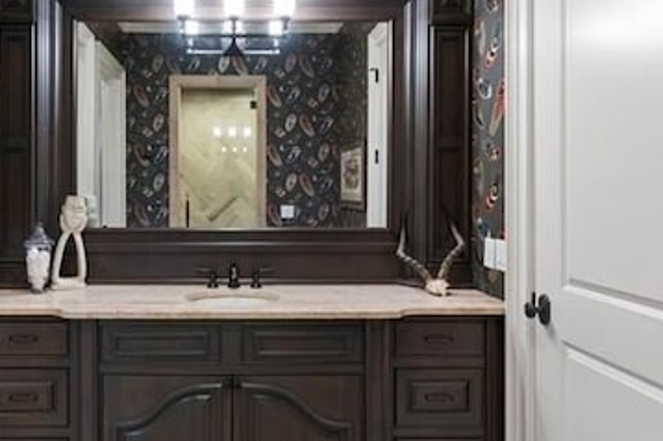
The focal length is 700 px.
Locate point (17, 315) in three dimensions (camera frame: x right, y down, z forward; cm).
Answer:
(-119, 36, 255)

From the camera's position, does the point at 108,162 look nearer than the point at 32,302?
No

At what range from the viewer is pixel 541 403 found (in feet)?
8.48

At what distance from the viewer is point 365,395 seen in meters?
2.71

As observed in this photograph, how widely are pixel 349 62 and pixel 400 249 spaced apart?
90cm

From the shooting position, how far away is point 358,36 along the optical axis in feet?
10.7

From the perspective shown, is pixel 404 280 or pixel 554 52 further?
pixel 404 280

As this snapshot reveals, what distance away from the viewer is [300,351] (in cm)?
268

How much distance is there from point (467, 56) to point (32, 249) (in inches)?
81.4

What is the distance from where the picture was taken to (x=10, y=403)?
2.58m

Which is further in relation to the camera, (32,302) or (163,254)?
(163,254)

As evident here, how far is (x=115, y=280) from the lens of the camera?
10.3ft

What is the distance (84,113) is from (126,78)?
0.26 meters

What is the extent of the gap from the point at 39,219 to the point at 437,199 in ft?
5.84

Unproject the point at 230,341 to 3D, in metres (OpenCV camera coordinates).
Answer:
(-0.39, 0.46, 2.64)

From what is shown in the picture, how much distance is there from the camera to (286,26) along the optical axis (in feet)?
10.6

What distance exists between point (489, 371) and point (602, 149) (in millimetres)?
1037

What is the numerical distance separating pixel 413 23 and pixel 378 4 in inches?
7.2

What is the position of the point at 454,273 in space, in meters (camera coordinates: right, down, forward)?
(0.53, 0.23, 3.18)

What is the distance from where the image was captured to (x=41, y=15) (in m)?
2.96

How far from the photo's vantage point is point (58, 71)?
305 centimetres
